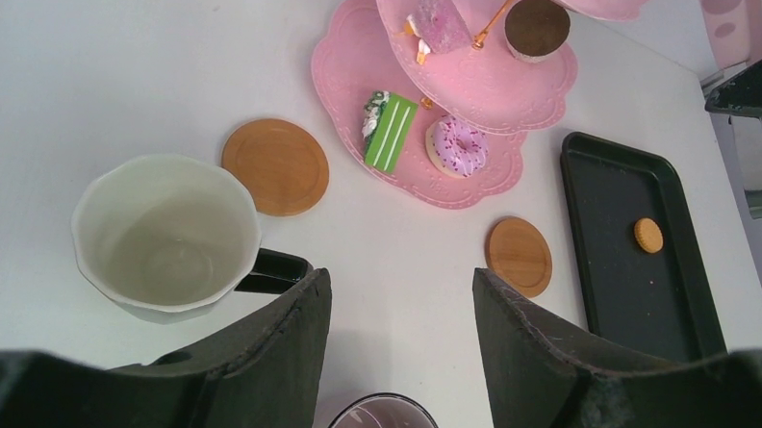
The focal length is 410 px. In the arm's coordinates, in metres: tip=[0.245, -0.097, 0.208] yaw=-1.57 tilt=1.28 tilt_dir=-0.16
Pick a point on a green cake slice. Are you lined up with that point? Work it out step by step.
Green cake slice: at (388, 137)
Spot straight below the gripper: (284, 335)
Error right in the picture ≈ 0.068 m
Error up in the picture ≈ 0.177 m
Picture right, in the arm's axes = (cos(yaw), sin(yaw)) = (cos(-1.57), sin(-1.57)) = (0.001, -1.000)
Picture up, in the arm's axes = (-sin(yaw), cos(yaw)) = (1.000, 0.001)
Move = error right × picture right + error up × picture up = 0.068 × (0.001, -1.000) + 0.177 × (1.000, 0.001) = (0.177, -0.068) m
Target = tip + move = (0.245, -0.097) + (0.177, -0.068) = (0.422, -0.165) m
Distance to move = √(0.177² + (-0.068)²) = 0.190 m
Lined up (within 0.02 m)? 0.190 ≥ 0.02, so no
